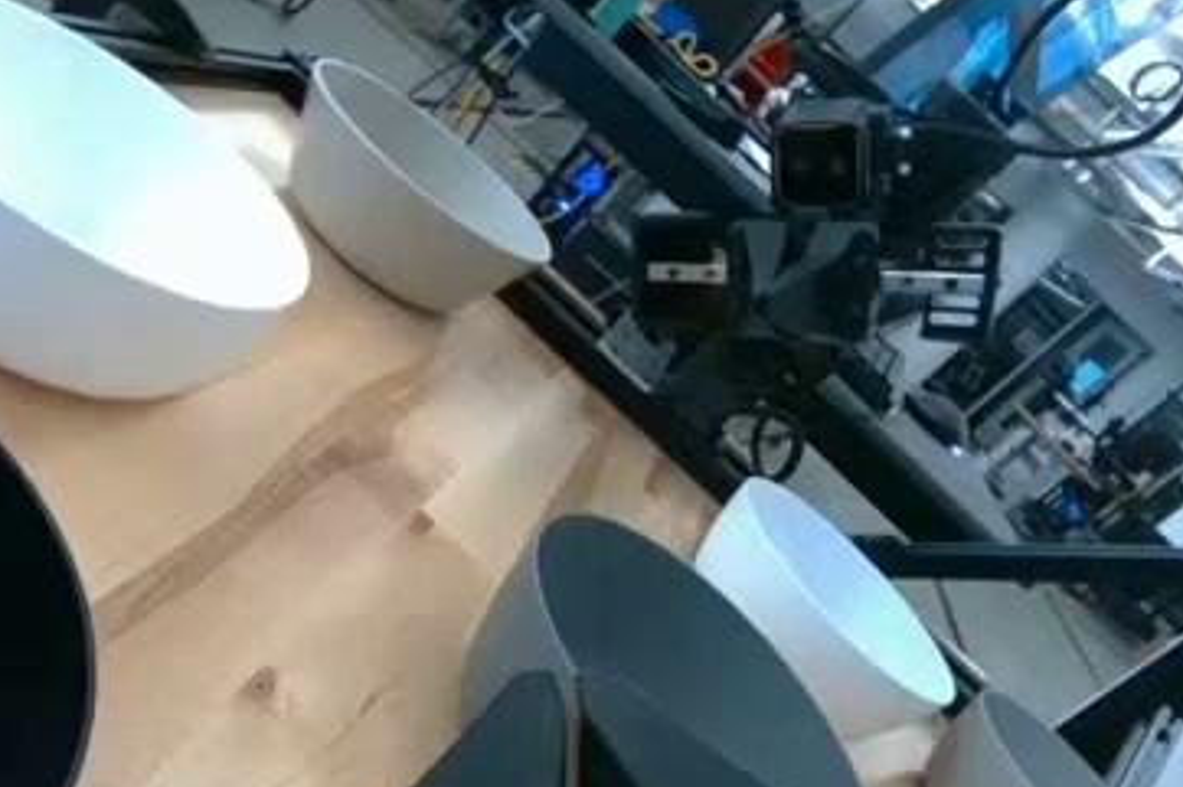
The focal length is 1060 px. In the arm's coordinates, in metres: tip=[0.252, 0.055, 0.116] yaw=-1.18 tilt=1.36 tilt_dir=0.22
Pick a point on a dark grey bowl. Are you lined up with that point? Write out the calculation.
Dark grey bowl: at (602, 605)
Where the gripper would land if lowered vertically: below the picture
Gap right in the picture: about 0.121 m
Gap up in the picture: about 0.204 m
Picture right, in the arm's axes = (cos(yaw), sin(yaw)) = (cos(-1.18), sin(-1.18)) = (0.381, -0.925)
Picture up, in the arm's axes = (-sin(yaw), cos(yaw)) = (0.925, 0.381)
Move = gap right * picture right + gap up * picture up = 0.121 * (0.381, -0.925) + 0.204 * (0.925, 0.381) = (0.235, -0.034) m
Target = tip + move = (0.252, 0.055) + (0.235, -0.034) = (0.487, 0.021) m
Distance to move = sqrt(0.235^2 + (-0.034)^2) = 0.237 m
Lined up (within 0.02 m)? 0.237 >= 0.02, so no
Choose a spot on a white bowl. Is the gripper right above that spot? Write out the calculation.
White bowl: at (400, 233)
Where the gripper would land if lowered vertically: below the picture
Gap right in the picture: about 0.027 m
Gap up in the picture: about 0.430 m
Picture right, in the arm's axes = (cos(yaw), sin(yaw)) = (cos(-1.18), sin(-1.18)) = (0.381, -0.925)
Picture up, in the arm's axes = (-sin(yaw), cos(yaw)) = (0.925, 0.381)
Move = gap right * picture right + gap up * picture up = 0.027 * (0.381, -0.925) + 0.430 * (0.925, 0.381) = (0.408, 0.139) m
Target = tip + move = (0.252, 0.055) + (0.408, 0.139) = (0.660, 0.194) m
Distance to move = sqrt(0.408^2 + 0.139^2) = 0.431 m
Lined up (within 0.02 m)? 0.431 >= 0.02, so no
